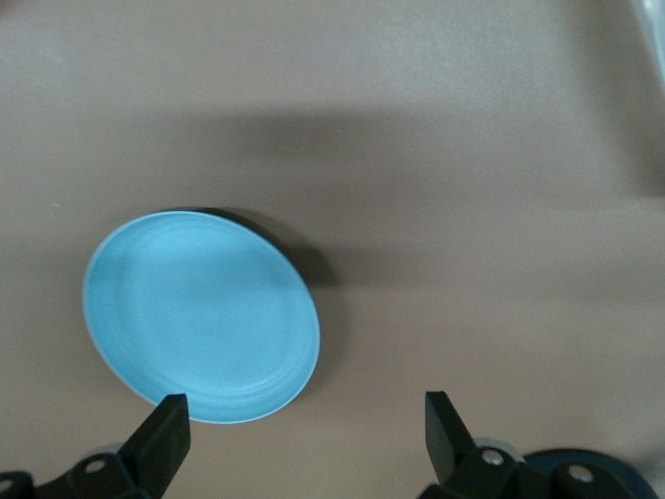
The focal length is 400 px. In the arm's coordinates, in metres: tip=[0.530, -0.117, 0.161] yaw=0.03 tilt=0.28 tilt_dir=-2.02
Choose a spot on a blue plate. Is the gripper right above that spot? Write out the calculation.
Blue plate: pixel (197, 311)
Spot straight below the gripper: (346, 252)
Error right in the image ≈ -0.130 m
Error up in the image ≈ -0.060 m
Image right, in the arm's axes = (cos(yaw), sin(yaw)) = (cos(0.03), sin(0.03)) = (1.000, 0.030)
Image up, in the arm's axes = (-sin(yaw), cos(yaw)) = (-0.030, 1.000)
Move = error right · image right + error up · image up = -0.130 · (1.000, 0.030) + (-0.060) · (-0.030, 1.000) = (-0.128, -0.064) m
Target = tip + move = (0.530, -0.117) + (-0.128, -0.064) = (0.402, -0.181) m
Distance to move = √((-0.128)² + (-0.064)²) = 0.143 m
Lined up (within 0.02 m)? 0.143 ≥ 0.02, so no
